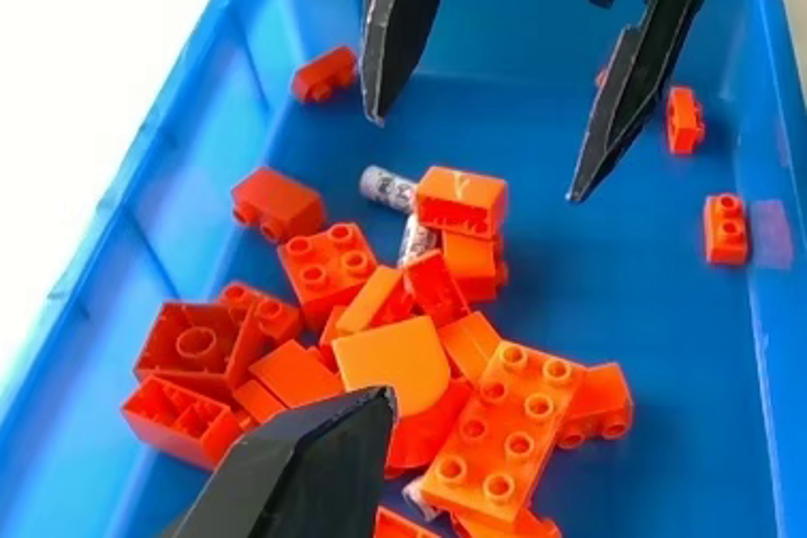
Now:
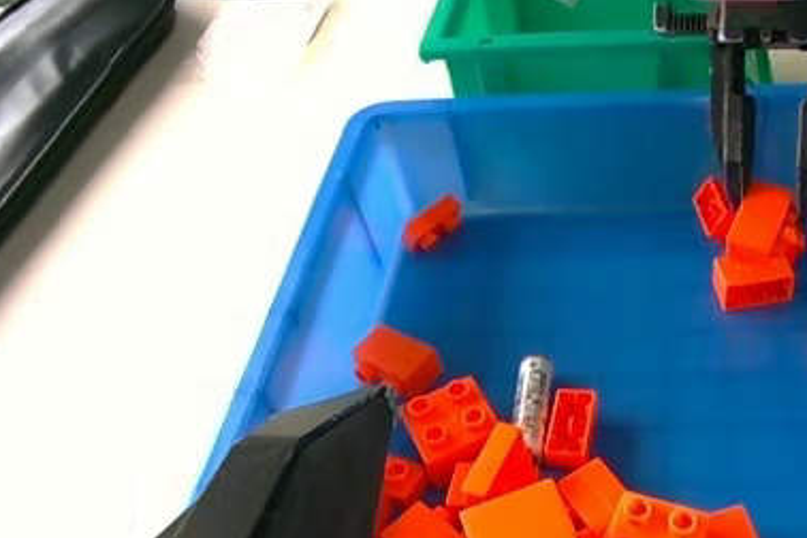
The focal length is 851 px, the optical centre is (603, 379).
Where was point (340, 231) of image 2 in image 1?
[224, 61]
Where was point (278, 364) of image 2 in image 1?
[146, 181]
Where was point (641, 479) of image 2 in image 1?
[519, 331]
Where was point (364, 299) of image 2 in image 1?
[245, 139]
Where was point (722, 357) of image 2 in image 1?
[612, 230]
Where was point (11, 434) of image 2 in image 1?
out of view
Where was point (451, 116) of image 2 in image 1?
out of view
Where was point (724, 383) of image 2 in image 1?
[611, 254]
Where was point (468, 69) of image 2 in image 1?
out of view
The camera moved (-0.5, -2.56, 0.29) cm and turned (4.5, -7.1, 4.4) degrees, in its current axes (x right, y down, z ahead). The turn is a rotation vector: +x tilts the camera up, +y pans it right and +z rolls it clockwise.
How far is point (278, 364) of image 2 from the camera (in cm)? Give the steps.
Same point in image 1: (146, 181)
Lens distortion: small
With the camera's turn undone = (146, 181) rotated by (-4.5, 7.1, -4.4) degrees = (269, 288)
Parallax in y = 288 - 364 = -76 px
Pixels from centre = 288 - 379 = -91 px
Depth = (focal length * move down - pixels from centre * move ahead) / parallax = (851 * (-2.56) - (-91) * 0.29) / (-76) = (-2178.56 - (-26.39)) / (-76) = -2152.17 / (-76) = 28.3 cm
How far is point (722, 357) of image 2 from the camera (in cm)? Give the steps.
Same point in image 1: (612, 230)
Lens distortion: small
With the camera's turn undone = (612, 230) rotated by (-4.5, 7.1, -4.4) degrees = (709, 293)
Parallax in y = 293 - 357 = -64 px
Pixels from centre = 293 - 379 = -86 px
Depth = (focal length * move down - pixels from centre * move ahead) / parallax = (851 * (-2.56) - (-86) * 0.29) / (-64) = (-2178.56 - (-24.94)) / (-64) = -2153.62 / (-64) = 33.7 cm
